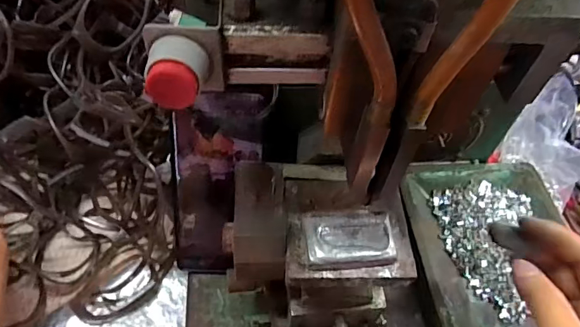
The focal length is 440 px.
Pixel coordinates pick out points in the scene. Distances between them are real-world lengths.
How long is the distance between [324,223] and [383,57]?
5.59 inches

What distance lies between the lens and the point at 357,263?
10.07 inches

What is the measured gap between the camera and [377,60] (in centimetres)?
14.6

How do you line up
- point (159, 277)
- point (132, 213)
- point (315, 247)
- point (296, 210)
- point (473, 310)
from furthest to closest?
point (132, 213) → point (159, 277) → point (473, 310) → point (296, 210) → point (315, 247)

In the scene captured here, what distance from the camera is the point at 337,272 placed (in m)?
0.26

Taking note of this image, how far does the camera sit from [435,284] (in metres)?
0.40

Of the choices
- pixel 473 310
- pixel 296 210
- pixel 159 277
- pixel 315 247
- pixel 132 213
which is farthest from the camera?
pixel 132 213

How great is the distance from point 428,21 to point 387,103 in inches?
1.35

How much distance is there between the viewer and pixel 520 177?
51.7 centimetres

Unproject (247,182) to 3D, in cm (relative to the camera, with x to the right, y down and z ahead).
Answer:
(-2.6, 1.2, 27.3)

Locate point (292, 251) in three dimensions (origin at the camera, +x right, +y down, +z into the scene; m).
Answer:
(0.002, 0.054, 0.268)

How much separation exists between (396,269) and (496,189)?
291 mm

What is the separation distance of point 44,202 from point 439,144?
0.42 metres

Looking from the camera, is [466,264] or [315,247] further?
[466,264]

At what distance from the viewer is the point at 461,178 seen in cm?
49.2

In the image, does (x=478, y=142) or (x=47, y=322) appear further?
(x=478, y=142)

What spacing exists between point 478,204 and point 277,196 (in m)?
0.28

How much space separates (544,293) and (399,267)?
93 mm

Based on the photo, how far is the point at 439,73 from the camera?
0.527 feet

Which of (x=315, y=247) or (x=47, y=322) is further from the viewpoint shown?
(x=47, y=322)

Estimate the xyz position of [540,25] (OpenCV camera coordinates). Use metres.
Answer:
(0.093, -0.051, 0.162)

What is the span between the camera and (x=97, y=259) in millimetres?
461

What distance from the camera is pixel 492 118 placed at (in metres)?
0.43
